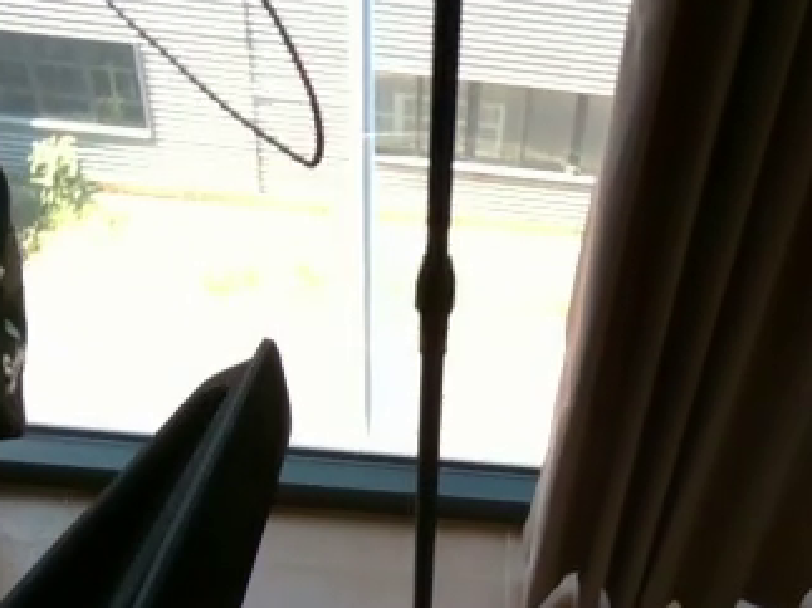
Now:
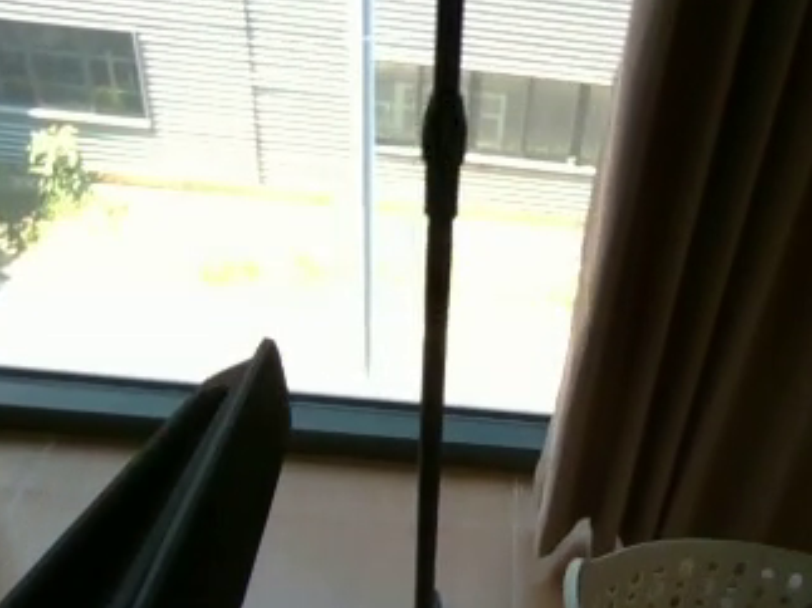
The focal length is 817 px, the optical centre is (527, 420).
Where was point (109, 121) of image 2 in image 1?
[111, 131]
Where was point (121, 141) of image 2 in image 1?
[124, 151]
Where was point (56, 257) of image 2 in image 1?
[59, 269]
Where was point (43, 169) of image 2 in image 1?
[44, 180]
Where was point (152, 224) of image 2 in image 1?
[154, 241]
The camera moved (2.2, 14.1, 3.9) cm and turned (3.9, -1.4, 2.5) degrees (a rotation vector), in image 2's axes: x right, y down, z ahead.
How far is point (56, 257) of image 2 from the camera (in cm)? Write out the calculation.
Same point in image 1: (59, 269)
Lens distortion: small
Corrected for the turn = (59, 269) rotated by (-3.9, 1.4, -2.5) degrees = (85, 347)
Disparity in y = 347 - 257 = 90 px
Pixels from centre = 347 - 420 = -73 px
Depth = (focal length * move down - pixels from centre * move ahead) / disparity = (817 * 14.1 - (-73) * 3.9) / 90 = (11519.7 - (-284.7)) / 90 = 11804.4 / 90 = 131.2 cm
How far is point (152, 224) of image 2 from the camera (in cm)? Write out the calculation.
Same point in image 1: (154, 241)
Lens distortion: small
Corrected for the turn = (154, 241) rotated by (-3.9, 1.4, -2.5) degrees = (176, 316)
Disparity in y = 316 - 224 = 92 px
Pixels from centre = 316 - 420 = -104 px
Depth = (focal length * move down - pixels from centre * move ahead) / disparity = (817 * 14.1 - (-104) * 3.9) / 92 = (11519.7 - (-405.6)) / 92 = 11925.3 / 92 = 129.6 cm
